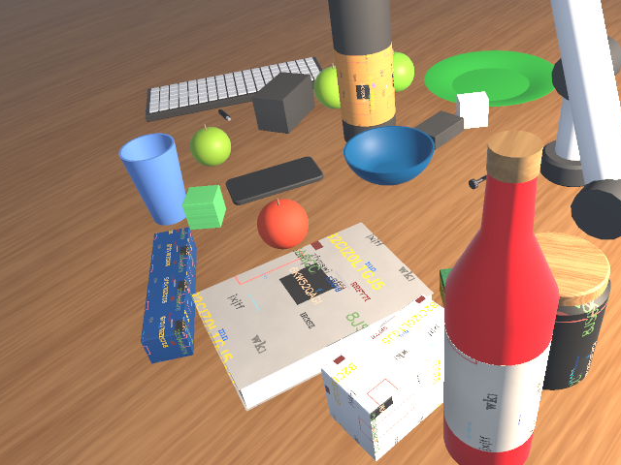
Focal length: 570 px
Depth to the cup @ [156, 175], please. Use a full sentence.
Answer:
The cup @ [156, 175] lies at roughly 30.1 in from the camera.
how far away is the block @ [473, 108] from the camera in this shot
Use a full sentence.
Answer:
The camera sees the block @ [473, 108] at a depth of 35.4 in.
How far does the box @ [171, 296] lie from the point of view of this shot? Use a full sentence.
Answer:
From the look of it, the box @ [171, 296] is 25.5 in from the camera.
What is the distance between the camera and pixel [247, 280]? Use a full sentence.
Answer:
Measured from the camera, pixel [247, 280] is 25.8 in away.
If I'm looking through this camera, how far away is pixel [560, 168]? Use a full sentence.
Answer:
Looking through the camera, pixel [560, 168] is about 29.5 in away.
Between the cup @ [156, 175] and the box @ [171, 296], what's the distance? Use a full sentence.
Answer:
A straight line from the cup @ [156, 175] to the box @ [171, 296] would be 7.7 in long.
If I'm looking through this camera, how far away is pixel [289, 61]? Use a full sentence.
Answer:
From where the picture was taken, pixel [289, 61] is about 49.0 in away.
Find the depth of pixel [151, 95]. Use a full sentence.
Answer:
The range from the camera to pixel [151, 95] is 45.5 in.
